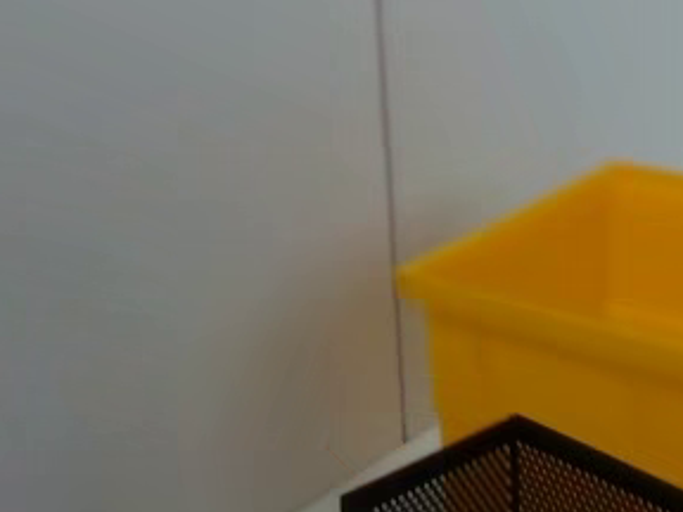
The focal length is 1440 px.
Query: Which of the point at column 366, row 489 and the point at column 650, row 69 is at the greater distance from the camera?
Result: point at column 650, row 69
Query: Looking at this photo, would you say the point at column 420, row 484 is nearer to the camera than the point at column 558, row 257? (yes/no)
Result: Yes
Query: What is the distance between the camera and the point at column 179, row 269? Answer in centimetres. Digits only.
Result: 52.8
